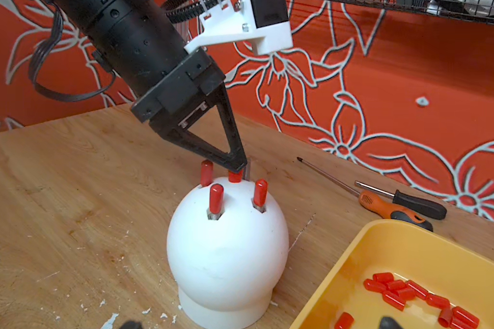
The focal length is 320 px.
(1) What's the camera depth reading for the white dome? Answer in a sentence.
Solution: The camera is separated from the white dome by 27.3 cm.
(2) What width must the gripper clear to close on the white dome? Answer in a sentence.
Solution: The white dome is approximately 11.3 cm in width.
